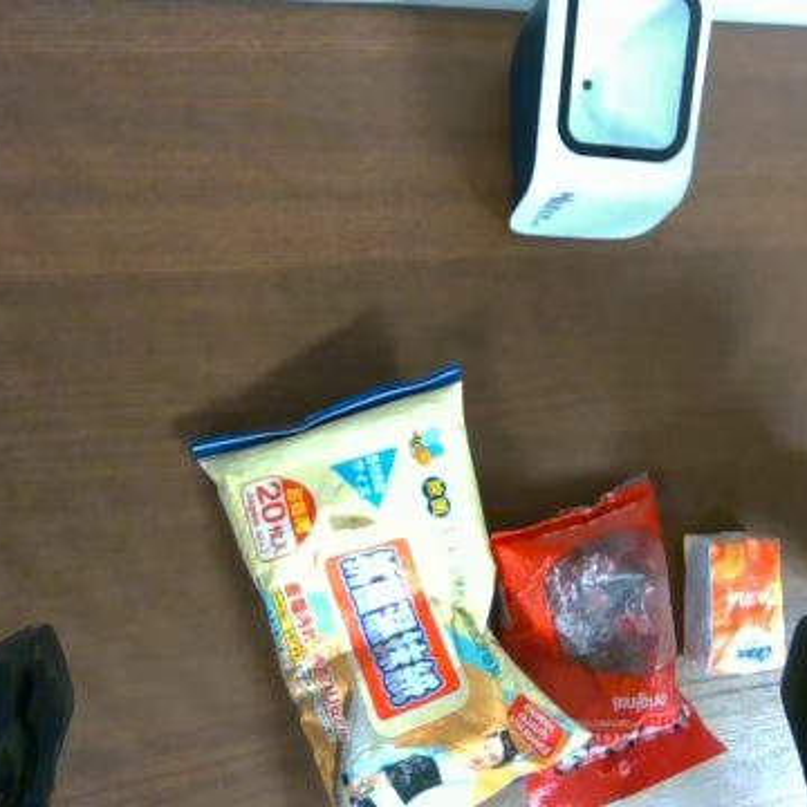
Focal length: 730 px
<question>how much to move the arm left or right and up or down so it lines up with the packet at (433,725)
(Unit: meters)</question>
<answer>right 0.001 m, down 0.212 m</answer>
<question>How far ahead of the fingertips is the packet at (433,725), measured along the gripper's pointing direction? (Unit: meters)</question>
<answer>0.168 m</answer>
